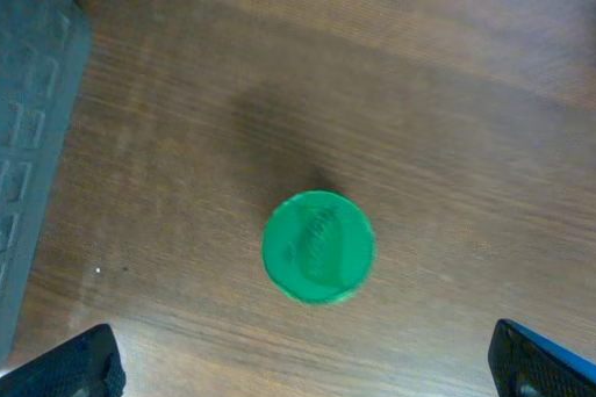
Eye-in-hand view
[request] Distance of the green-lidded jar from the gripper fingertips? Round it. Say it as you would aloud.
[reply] Twelve centimetres
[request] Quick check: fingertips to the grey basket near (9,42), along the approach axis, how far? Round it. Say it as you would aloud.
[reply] Seventeen centimetres
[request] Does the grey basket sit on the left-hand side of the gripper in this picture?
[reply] Yes
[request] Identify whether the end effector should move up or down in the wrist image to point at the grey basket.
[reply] Up
